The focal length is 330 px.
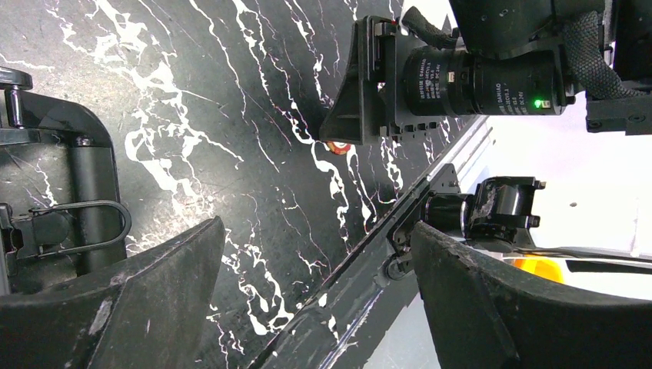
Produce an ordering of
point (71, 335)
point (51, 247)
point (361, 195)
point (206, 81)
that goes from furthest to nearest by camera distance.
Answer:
point (361, 195) → point (206, 81) → point (51, 247) → point (71, 335)

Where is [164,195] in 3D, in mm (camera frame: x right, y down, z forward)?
(-114, 6, 242)

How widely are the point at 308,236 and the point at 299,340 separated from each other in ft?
0.345

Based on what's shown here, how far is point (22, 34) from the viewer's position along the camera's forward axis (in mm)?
189

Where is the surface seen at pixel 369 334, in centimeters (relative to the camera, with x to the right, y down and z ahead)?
(6.0, 17.8, 40.4)

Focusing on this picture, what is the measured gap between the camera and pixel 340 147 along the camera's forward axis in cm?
36.8

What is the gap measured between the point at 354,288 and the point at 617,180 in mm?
520

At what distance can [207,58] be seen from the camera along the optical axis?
0.870 feet

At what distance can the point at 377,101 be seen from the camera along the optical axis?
0.279 m

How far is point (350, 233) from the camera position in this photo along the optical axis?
0.382 meters

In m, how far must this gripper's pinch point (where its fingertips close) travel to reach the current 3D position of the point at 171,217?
0.145

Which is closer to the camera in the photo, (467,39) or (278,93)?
(467,39)

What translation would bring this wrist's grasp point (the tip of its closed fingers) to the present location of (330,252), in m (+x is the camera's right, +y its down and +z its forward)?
(0.013, 0.052, 0.210)

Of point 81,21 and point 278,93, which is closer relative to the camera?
point 81,21

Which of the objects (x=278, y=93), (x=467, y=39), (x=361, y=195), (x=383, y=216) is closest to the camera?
(x=467, y=39)

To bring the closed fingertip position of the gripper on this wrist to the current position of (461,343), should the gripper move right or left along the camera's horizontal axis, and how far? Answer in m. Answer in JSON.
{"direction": "right", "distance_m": 0.043}

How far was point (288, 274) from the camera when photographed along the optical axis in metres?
0.321

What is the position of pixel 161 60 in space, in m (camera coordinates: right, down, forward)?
(-0.116, -0.093, 0.240)

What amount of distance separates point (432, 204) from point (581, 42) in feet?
1.032

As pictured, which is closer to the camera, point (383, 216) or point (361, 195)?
point (361, 195)

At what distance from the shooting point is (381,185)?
0.423m

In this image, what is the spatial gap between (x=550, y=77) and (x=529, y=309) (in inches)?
7.36

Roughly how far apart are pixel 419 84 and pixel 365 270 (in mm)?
233

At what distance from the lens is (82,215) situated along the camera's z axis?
188 mm

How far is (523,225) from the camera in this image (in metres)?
0.364

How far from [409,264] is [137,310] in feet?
1.339

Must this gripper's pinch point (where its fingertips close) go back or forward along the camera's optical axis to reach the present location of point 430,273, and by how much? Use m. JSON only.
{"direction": "back", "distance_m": 0.029}
